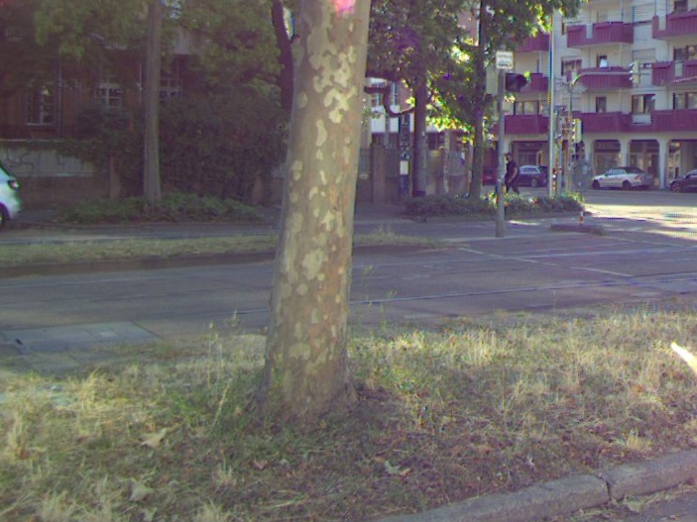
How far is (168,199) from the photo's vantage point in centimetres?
2316

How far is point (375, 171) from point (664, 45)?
3375 centimetres

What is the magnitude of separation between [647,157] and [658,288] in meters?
55.9

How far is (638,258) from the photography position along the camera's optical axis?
14.1 meters

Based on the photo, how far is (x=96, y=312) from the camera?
993 cm

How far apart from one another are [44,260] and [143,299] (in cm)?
342

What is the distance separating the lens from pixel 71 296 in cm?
1102

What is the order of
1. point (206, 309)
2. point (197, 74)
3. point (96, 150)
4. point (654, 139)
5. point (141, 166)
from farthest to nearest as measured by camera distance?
1. point (654, 139)
2. point (197, 74)
3. point (96, 150)
4. point (141, 166)
5. point (206, 309)

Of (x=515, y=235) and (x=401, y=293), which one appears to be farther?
(x=515, y=235)

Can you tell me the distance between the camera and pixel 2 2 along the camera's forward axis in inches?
1303

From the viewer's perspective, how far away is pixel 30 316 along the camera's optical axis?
390 inches

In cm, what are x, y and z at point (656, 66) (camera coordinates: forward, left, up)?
(5587, -1845, 1107)

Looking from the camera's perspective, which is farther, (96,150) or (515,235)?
(96,150)

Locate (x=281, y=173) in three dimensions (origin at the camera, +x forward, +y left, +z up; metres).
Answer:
(4.66, 0.30, 0.40)

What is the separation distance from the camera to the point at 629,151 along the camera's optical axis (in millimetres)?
65505

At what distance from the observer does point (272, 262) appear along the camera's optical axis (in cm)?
468

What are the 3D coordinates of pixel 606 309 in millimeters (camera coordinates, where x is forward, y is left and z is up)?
(8622, -2317, -435)

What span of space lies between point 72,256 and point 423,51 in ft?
51.8

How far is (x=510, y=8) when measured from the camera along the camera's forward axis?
25411mm

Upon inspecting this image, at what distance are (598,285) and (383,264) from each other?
10.9 ft

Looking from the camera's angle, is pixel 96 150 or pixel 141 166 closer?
pixel 141 166

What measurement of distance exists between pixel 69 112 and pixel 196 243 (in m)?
31.6

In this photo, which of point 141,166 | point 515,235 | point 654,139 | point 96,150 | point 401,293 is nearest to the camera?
point 401,293
